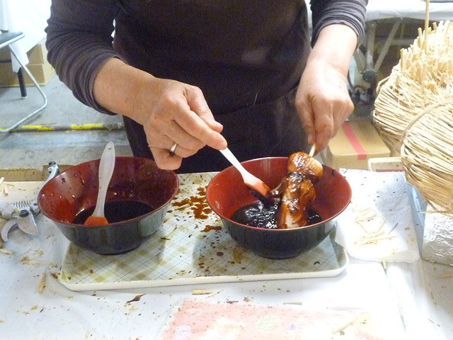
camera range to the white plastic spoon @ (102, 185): 36.5 inches
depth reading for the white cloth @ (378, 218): 37.3 inches
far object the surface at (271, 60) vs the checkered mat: The surface at (271, 60)
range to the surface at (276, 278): 33.8 inches
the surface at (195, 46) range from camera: 39.2 inches
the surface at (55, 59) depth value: 37.0 inches
